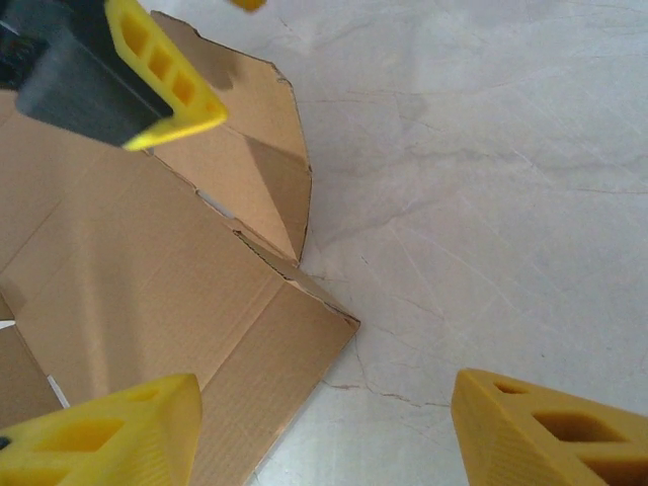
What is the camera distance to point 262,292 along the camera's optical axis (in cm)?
21.2

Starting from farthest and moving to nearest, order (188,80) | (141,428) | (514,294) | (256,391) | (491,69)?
(491,69), (256,391), (514,294), (188,80), (141,428)

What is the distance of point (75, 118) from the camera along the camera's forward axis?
0.441 feet

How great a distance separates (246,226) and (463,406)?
0.169 m

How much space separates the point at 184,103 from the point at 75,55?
0.127 ft

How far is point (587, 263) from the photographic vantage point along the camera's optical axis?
165 mm

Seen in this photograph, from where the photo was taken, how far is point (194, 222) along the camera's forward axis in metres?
0.248

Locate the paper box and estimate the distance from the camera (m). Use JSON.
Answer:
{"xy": [152, 273], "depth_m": 0.244}

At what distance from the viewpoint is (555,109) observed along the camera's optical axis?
0.194m

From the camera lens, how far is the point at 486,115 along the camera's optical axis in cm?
20.6

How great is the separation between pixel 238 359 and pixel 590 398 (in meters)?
0.153

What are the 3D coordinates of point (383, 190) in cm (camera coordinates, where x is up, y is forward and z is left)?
(2.8, 21.1, -3.4)

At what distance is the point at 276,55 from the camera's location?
11.02 inches

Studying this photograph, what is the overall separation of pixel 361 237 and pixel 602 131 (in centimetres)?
12.2

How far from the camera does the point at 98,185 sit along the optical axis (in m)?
0.294

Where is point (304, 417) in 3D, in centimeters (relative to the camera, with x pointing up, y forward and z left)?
(-7.9, 18.2, 0.7)

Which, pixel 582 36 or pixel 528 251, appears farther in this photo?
pixel 582 36

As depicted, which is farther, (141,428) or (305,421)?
(305,421)
